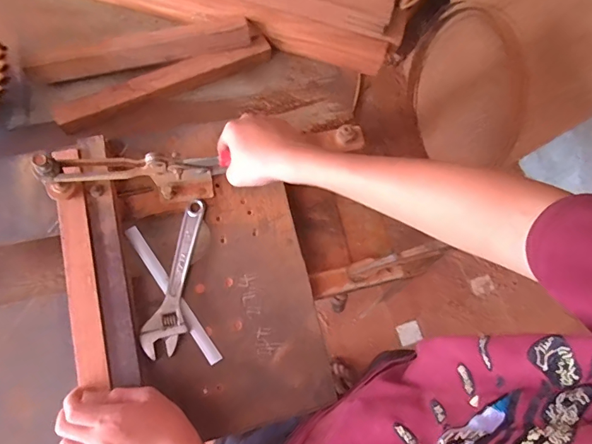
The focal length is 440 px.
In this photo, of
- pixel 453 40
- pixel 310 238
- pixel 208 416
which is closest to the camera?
pixel 208 416

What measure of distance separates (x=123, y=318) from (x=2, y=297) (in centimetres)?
19.4

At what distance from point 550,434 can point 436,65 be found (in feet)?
4.793

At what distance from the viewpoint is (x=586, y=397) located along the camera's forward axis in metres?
0.246

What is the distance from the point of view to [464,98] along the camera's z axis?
136.2cm

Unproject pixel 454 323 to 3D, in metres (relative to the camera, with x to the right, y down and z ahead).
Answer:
(0.518, 0.334, 1.433)

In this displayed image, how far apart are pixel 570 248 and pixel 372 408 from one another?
222 mm

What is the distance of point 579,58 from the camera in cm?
106.2

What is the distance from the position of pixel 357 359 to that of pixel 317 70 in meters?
0.976

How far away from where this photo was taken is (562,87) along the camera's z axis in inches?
41.50

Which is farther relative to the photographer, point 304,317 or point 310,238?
point 310,238

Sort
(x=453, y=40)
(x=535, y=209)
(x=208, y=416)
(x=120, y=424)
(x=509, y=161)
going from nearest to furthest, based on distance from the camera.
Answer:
(x=535, y=209), (x=120, y=424), (x=208, y=416), (x=509, y=161), (x=453, y=40)

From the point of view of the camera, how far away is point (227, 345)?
0.531m

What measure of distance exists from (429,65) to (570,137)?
0.511 m

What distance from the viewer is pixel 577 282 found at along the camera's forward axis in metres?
0.276

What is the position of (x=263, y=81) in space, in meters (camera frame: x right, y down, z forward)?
(-0.053, -0.228, 0.710)

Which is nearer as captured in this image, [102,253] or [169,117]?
[102,253]

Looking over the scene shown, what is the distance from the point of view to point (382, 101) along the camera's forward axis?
1641 millimetres

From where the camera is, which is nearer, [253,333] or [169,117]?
[253,333]

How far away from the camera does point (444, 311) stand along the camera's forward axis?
1439 millimetres

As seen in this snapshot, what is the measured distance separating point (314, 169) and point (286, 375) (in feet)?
0.837

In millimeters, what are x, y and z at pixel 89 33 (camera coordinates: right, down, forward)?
(-334, -306, 707)

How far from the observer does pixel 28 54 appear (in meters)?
0.684
